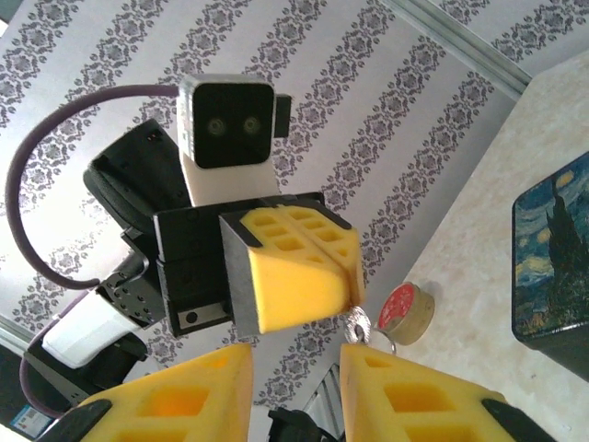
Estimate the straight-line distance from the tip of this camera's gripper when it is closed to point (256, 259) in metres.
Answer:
0.049

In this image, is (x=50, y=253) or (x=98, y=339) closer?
(x=98, y=339)

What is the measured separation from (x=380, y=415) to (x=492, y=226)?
1.891 ft

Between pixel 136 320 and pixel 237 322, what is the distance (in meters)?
0.198

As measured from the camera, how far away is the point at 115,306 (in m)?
0.315

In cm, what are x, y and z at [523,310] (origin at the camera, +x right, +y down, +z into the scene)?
(18.5, 7.0, 29.1)

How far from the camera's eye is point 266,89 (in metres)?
0.174

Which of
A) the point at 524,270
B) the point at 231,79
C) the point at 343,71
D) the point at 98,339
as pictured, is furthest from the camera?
the point at 343,71

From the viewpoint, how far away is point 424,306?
566mm

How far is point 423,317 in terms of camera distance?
0.559 metres

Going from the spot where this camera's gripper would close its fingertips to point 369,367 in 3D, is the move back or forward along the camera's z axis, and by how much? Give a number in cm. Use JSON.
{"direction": "back", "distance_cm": 1.7}

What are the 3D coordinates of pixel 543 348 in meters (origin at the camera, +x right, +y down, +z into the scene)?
(0.189, 0.094, 0.272)

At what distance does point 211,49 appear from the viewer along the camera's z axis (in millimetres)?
743

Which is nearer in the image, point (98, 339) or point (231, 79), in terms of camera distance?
point (231, 79)

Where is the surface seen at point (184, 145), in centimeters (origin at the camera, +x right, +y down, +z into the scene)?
(-5.3, -3.9, 17.4)

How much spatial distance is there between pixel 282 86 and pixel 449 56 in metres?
0.367

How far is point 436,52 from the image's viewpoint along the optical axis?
773 millimetres

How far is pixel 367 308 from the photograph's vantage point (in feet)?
2.627

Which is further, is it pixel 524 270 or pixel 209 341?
pixel 209 341

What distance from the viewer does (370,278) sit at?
2.613ft

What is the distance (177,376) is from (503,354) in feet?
1.398

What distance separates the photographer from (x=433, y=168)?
78.9 centimetres

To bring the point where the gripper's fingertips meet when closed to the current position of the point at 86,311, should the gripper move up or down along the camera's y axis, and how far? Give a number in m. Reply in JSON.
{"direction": "down", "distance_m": 0.049}

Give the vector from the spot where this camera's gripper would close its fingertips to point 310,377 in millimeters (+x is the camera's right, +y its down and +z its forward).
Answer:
(34, 300, 704)

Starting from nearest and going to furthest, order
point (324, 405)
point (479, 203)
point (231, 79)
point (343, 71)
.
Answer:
point (231, 79) < point (479, 203) < point (324, 405) < point (343, 71)

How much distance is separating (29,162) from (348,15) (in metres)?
0.726

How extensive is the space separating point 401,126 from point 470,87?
6.91 inches
